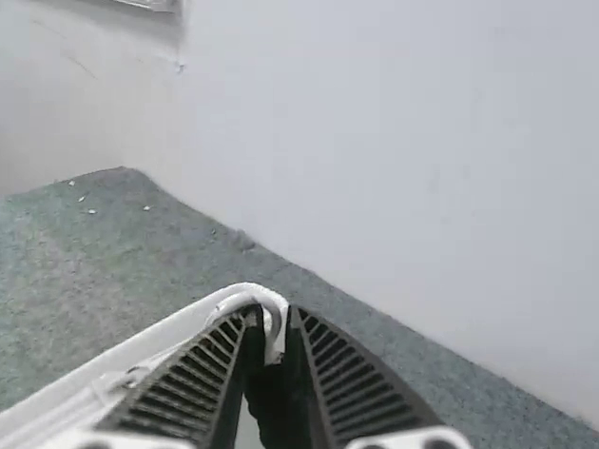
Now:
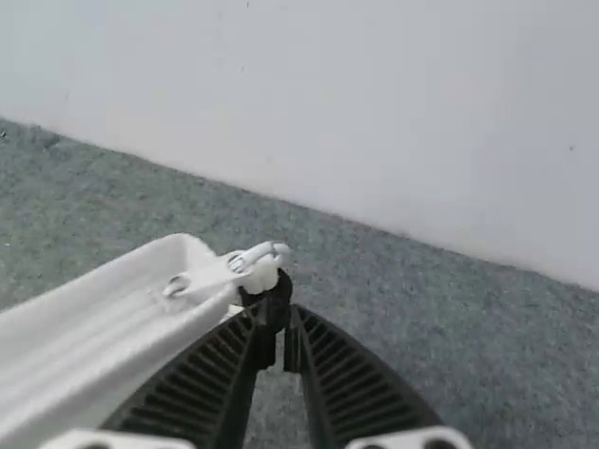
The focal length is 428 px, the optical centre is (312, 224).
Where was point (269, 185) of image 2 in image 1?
[436, 330]
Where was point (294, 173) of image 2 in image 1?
[467, 324]
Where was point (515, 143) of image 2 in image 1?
out of view
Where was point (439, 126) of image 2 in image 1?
out of view
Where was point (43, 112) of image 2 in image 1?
[249, 222]
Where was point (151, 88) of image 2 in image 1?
[350, 221]
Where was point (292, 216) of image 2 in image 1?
[458, 368]
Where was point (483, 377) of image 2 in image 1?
out of view
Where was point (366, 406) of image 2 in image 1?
on the gripper
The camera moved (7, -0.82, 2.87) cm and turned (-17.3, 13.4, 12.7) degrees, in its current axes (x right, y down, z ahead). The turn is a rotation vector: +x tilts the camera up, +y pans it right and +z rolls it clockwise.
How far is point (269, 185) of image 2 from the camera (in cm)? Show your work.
Same point in image 1: (436, 330)
Lens distortion: small
Corrected for the turn = (436, 330) rotated by (17.3, -13.4, -12.7) degrees = (336, 180)
Shift in x = 336 − 269 = 67 px
Pixels from centre = 336 − 312 = 24 px
Depth = (focal length × move right − pixels from centre × move ahead) / shift = (428 × 7 − 24 × 2.87) / 67 = (2996 − 68.88) / 67 = 2927.12 / 67 = 43.7 cm
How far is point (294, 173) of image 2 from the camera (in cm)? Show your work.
Same point in image 1: (467, 324)
Lens distortion: small
Corrected for the turn = (467, 324) rotated by (17.3, -13.4, -12.7) degrees = (362, 168)
Shift in x = 362 − 294 = 68 px
Pixels from centre = 362 − 312 = 50 px
Depth = (focal length × move right − pixels from centre × move ahead) / shift = (428 × 7 − 50 × 2.87) / 68 = (2996 − 143.5) / 68 = 2852.5 / 68 = 41.9 cm
